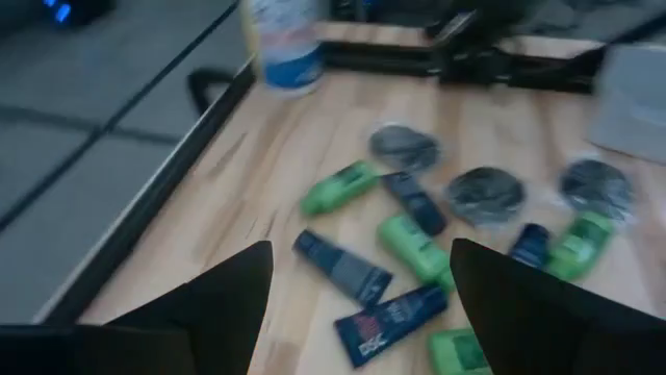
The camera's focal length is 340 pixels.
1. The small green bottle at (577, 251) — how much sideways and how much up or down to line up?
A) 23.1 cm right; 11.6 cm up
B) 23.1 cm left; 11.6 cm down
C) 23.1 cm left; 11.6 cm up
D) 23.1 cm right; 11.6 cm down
D)
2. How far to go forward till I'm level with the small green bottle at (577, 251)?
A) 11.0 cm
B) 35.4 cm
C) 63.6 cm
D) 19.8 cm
D)
